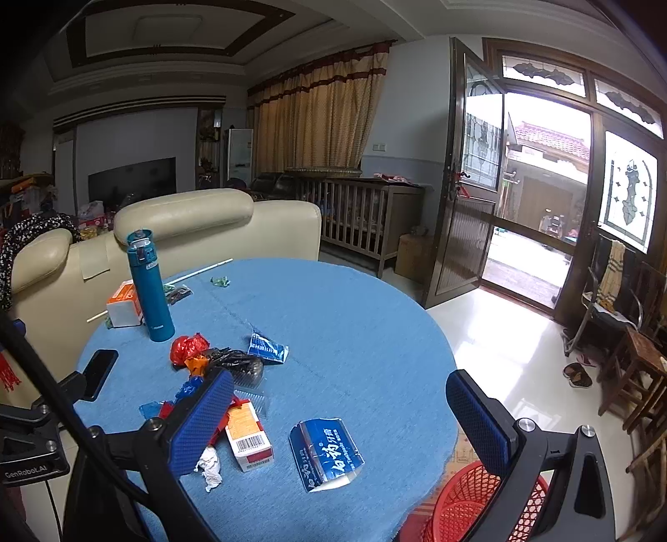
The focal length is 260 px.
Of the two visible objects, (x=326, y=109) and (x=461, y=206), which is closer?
(x=461, y=206)

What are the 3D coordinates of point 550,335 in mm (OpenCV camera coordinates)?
(1816, 359, 1602)

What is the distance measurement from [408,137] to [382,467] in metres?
2.860

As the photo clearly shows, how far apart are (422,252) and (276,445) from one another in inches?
84.15

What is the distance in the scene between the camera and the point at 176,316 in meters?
0.537

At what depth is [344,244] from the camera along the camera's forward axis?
2490mm

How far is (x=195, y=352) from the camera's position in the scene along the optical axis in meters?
0.393

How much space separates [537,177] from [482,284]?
130.8cm

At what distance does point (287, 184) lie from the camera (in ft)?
10.975

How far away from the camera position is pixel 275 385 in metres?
0.398

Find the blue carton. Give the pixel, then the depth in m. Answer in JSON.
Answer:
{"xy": [325, 452], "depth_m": 0.259}

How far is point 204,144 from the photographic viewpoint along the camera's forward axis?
3669mm

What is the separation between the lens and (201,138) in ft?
11.688

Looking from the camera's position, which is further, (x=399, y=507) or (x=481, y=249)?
(x=481, y=249)

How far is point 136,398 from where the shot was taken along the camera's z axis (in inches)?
12.13

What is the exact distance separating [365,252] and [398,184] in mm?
701

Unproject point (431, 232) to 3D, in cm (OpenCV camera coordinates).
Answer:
(96.0, -62.9, 244.0)

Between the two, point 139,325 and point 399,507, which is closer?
point 399,507
